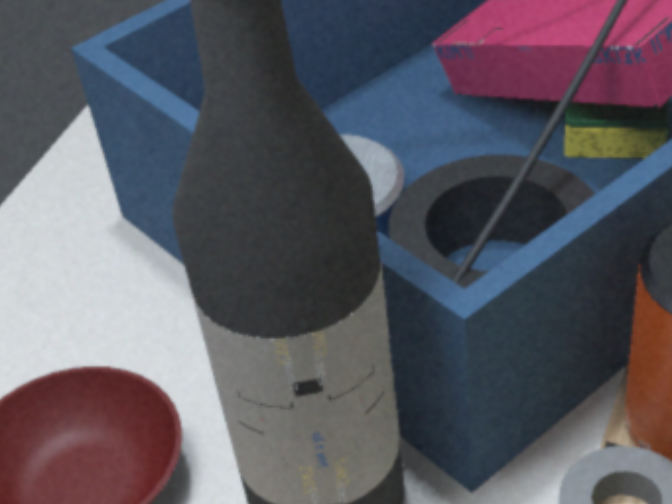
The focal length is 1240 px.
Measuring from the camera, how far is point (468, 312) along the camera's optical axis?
0.51 meters

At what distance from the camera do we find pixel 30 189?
2.611 feet

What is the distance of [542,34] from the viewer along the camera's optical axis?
2.380 ft

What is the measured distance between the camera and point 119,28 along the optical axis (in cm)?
69.7

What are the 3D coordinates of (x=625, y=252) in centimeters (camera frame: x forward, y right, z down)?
(57.4, 13.5, 0.0)

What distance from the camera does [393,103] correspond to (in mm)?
821

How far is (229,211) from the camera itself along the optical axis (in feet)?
1.44

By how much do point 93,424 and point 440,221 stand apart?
21.5 cm

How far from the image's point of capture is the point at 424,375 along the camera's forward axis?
0.56m

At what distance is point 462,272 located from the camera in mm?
622

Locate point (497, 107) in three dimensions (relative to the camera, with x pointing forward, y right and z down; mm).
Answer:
(806, 105, -93)

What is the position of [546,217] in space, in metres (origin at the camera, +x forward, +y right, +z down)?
(0.681, 0.116, -0.019)

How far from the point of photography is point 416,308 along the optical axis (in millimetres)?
533
